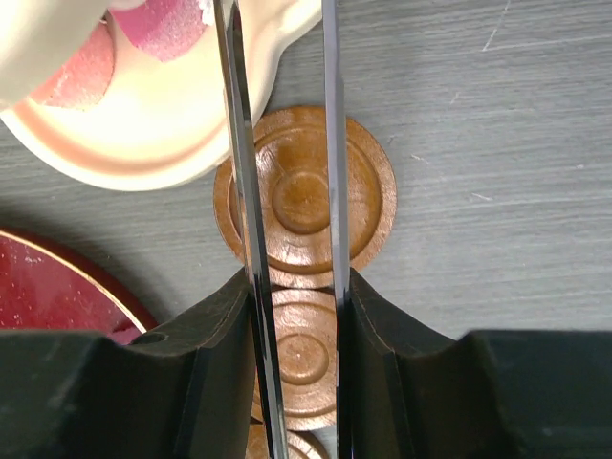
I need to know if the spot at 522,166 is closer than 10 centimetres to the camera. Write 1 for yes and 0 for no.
0

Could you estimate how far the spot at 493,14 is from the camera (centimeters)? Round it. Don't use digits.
twenty-one centimetres

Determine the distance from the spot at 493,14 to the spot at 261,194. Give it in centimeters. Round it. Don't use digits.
sixteen centimetres

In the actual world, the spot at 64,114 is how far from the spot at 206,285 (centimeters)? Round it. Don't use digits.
thirteen centimetres

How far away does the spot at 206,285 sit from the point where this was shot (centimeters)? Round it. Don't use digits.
twenty-five centimetres

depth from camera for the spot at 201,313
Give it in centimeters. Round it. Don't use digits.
nine centimetres

